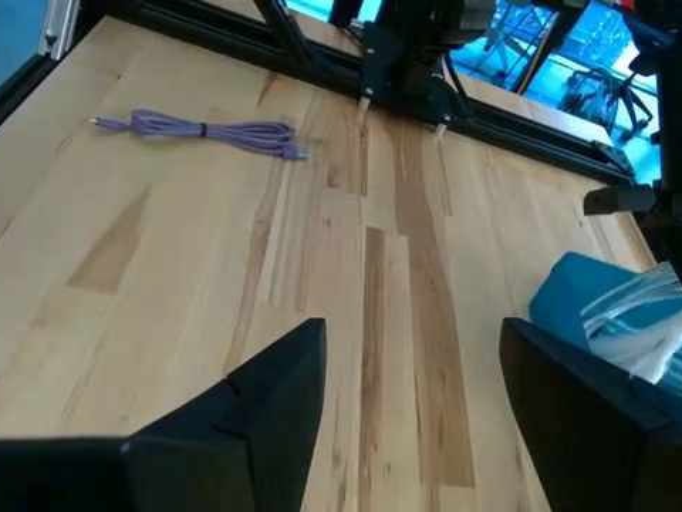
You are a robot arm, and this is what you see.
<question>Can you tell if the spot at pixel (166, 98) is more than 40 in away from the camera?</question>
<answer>nope</answer>
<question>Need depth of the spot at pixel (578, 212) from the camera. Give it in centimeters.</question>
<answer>The distance from the camera to the spot at pixel (578, 212) is 58.2 cm.</answer>
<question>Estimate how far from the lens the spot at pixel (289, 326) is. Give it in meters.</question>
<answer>The spot at pixel (289, 326) is at a depth of 0.350 m.</answer>
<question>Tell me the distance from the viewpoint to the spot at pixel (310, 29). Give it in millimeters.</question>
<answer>The estimated depth of the spot at pixel (310, 29) from the camera is 648 mm.</answer>
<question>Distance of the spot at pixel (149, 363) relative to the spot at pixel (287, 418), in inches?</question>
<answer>The Euclidean distance from the spot at pixel (287, 418) to the spot at pixel (149, 363) measures 10.2 in.</answer>
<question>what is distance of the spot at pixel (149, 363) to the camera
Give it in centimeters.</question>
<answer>The distance between the lens and the spot at pixel (149, 363) is 30.3 cm.</answer>
